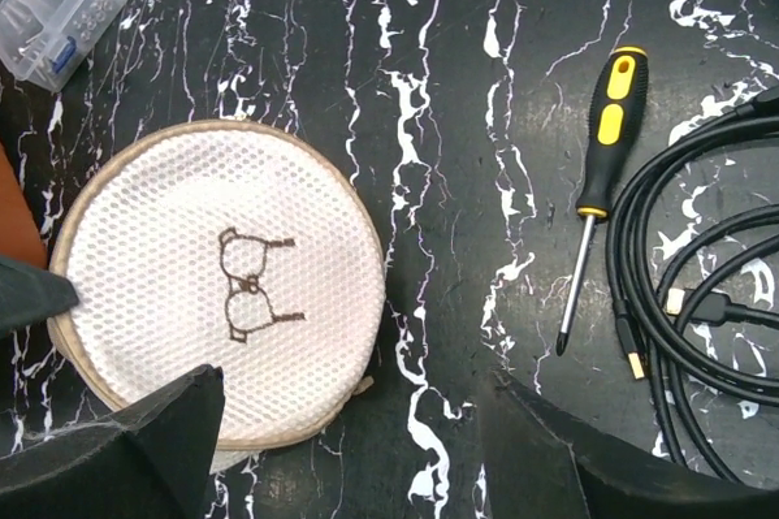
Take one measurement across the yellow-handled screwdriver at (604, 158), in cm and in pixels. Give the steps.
Physical size ≈ 15.6 cm
Edge pixels: (556, 352), (632, 47)
Apparent size = √((632 − 556)² + (352 − 47)²) = 314 px
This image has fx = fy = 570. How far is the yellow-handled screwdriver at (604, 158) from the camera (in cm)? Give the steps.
Distance = focal length × physical size / apparent size = 570 × 15.6 / 314 = 28.3 cm
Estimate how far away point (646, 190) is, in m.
0.285
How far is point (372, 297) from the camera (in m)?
0.300
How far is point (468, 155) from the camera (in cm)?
32.8
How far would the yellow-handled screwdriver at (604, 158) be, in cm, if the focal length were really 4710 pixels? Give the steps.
Distance = focal length × physical size / apparent size = 4710 × 15.6 / 314 = 234.0 cm
